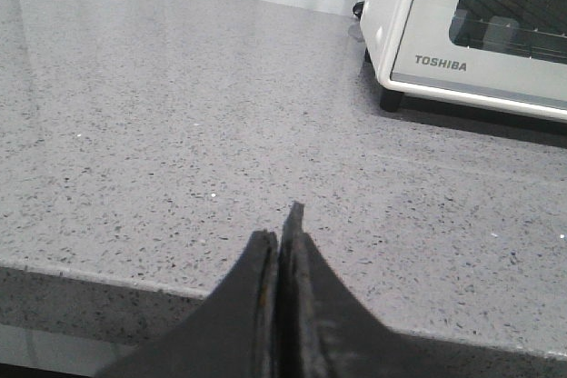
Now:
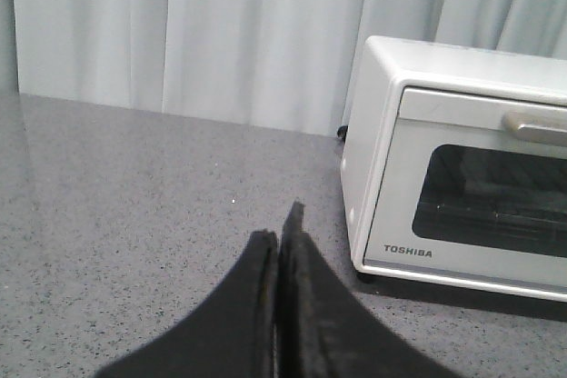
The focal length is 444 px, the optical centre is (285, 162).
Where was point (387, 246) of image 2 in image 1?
[419, 57]
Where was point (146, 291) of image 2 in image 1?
[155, 97]
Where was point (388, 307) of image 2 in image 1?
[414, 129]
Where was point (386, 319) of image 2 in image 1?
[412, 136]
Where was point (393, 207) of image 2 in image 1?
[430, 7]
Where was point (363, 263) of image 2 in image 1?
[391, 77]
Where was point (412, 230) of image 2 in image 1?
[448, 37]
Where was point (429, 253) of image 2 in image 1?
[463, 66]
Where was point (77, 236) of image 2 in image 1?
[77, 55]
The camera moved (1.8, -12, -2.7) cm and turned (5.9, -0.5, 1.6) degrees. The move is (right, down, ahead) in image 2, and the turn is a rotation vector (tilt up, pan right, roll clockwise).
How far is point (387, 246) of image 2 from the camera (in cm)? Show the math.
Same point in image 1: (419, 57)
Lens distortion: small
With the camera's turn undone = (419, 57) rotated by (-5.9, 0.5, -1.6) degrees = (418, 100)
Parallax in y = 100 - 246 = -146 px
Pixels from centre = 100 - 162 = -62 px
Depth = (focal length * move down - pixels from centre * move ahead) / parallax = (444 * (-12) - (-62) * (-2.7)) / (-146) = (-5328 - 167.4) / (-146) = -5495.4 / (-146) = 37.6 cm
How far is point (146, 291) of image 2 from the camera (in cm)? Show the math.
Same point in image 1: (155, 97)
Lens distortion: small
With the camera's turn undone = (155, 97) rotated by (-5.9, 0.5, -1.6) degrees = (159, 147)
Parallax in y = 147 - 291 = -144 px
Pixels from centre = 147 - 162 = -15 px
Depth = (focal length * move down - pixels from centre * move ahead) / parallax = (444 * (-12) - (-15) * (-2.7)) / (-144) = (-5328 - 40.5) / (-144) = -5368.5 / (-144) = 37.3 cm
